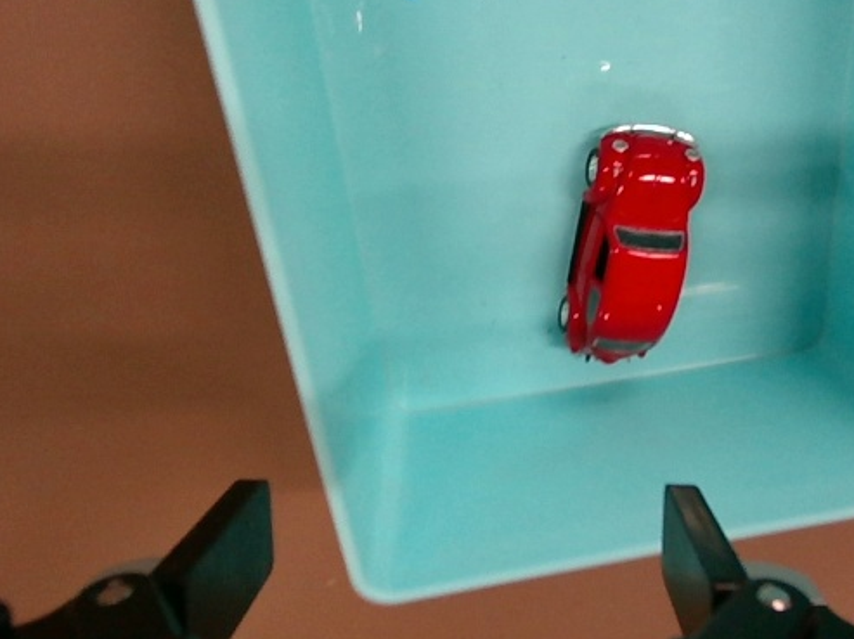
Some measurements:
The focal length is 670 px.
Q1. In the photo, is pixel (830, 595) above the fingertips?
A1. No.

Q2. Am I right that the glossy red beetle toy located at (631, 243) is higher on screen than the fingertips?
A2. Yes.

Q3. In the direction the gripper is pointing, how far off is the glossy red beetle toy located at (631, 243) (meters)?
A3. Ignoring sideways offset, the glossy red beetle toy located at (631, 243) is ahead of the fingertips along the tool axis by 0.111 m.

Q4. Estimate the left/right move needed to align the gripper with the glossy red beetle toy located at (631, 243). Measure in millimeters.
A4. Measured left/right from the fingertips, the glossy red beetle toy located at (631, 243) sits 58 mm to the right.

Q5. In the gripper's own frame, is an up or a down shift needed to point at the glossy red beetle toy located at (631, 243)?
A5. To aim directly at the glossy red beetle toy located at (631, 243), the end effector must shift, in its own frame, up.

